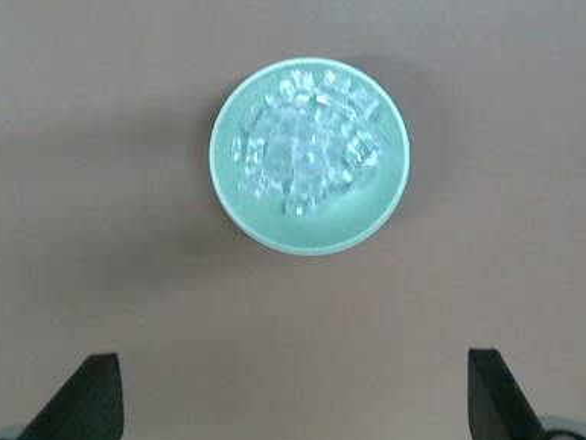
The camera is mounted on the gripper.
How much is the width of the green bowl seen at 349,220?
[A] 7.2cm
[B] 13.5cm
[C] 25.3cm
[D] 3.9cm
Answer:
[B]
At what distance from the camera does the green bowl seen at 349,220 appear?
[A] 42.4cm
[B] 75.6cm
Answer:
[A]
